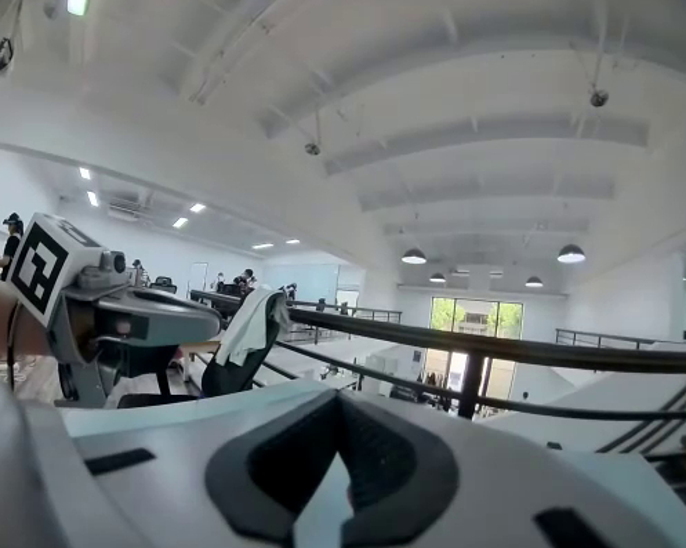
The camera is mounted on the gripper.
Can you tell me whether pixel (206, 177) or pixel (341, 198) is closer to the camera? Answer: Pixel (206, 177)
What's the z-distance of the black railing at (519, 352) from the camera (centimeters)? Write numbers in words. Answer: Fifty-five centimetres
